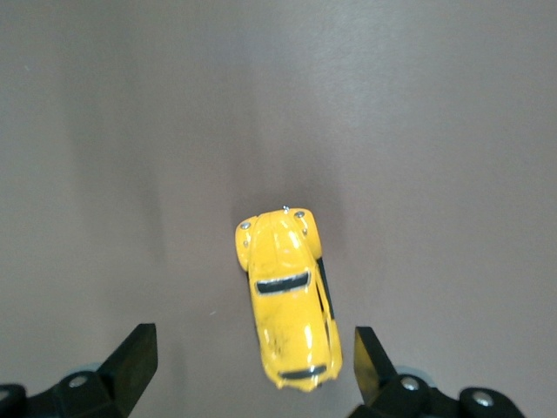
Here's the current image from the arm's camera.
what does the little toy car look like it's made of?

glossy painted metal or plastic

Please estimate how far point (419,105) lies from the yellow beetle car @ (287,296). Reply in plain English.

Just about 13.2 cm.

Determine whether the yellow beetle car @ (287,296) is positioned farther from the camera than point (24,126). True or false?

false

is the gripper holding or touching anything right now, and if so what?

nothing, the jaws are open

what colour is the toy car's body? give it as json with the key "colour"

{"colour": "yellow"}

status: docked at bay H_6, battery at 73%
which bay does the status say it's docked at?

H_6

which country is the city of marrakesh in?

marrakesh is in morocco.

